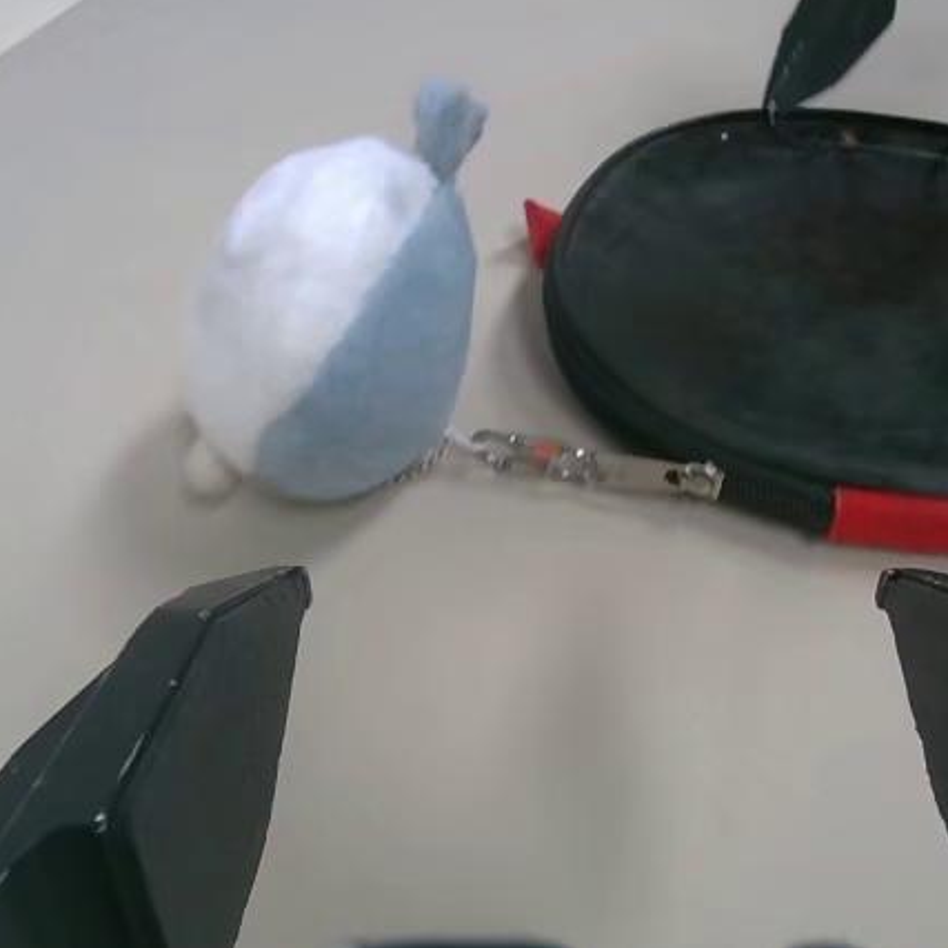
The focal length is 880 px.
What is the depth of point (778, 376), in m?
0.223
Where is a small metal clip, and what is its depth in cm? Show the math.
Location: (529, 456)
Opposite edges: (476, 448), (720, 485)
Size in the image = √((720 − 476)² + (485 − 448)²) = 247 px
Real size ≈ 6.3 cm
Distance from the camera = focal length × real size / size in the image = 880 × 6.3 / 247 = 22.4 cm
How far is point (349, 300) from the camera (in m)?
0.176
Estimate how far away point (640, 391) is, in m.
0.219
